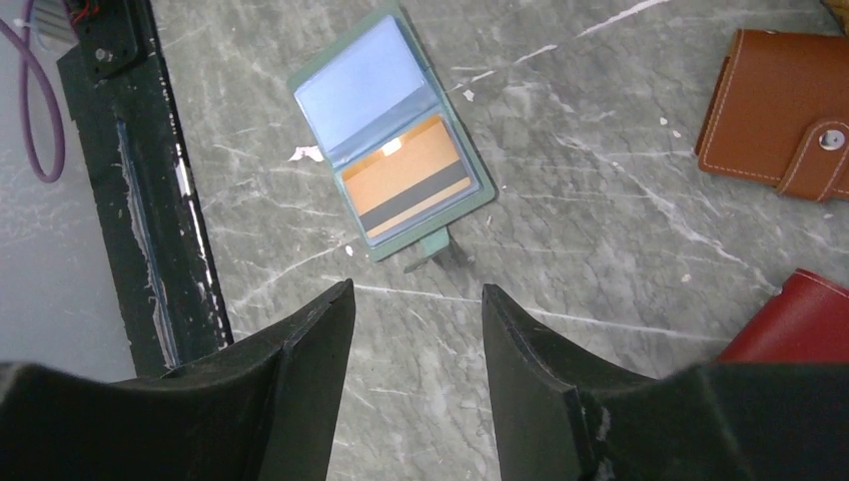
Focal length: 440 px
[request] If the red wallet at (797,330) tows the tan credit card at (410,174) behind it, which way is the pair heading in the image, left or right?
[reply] right
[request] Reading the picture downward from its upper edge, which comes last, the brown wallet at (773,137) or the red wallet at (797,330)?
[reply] the red wallet
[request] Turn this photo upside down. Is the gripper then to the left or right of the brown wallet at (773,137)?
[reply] right
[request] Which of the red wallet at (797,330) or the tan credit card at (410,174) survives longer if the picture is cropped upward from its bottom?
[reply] the tan credit card
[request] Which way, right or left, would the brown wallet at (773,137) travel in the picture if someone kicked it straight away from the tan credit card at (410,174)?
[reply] right
